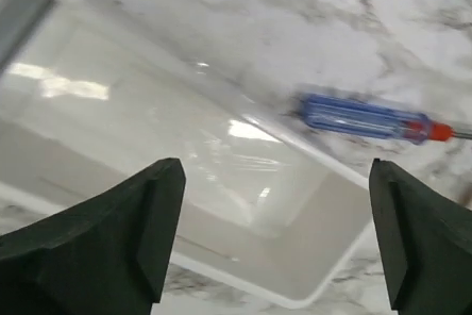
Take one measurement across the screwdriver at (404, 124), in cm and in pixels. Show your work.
True size ~ 2.1 cm
Opposite edges: (402, 140), (406, 111)
Size in the image = sqrt((406 - 402)**2 + (140 - 111)**2) = 29 px
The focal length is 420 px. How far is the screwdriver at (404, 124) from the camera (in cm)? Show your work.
Depth = focal length * true size / size in the image = 420 * 2.1 / 29 = 30.4 cm
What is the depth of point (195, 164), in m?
0.277
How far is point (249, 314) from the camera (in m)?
0.339
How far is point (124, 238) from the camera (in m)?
0.101
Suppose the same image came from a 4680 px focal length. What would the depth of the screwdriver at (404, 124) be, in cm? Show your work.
Depth = focal length * true size / size in the image = 4680 * 2.1 / 29 = 338.9 cm
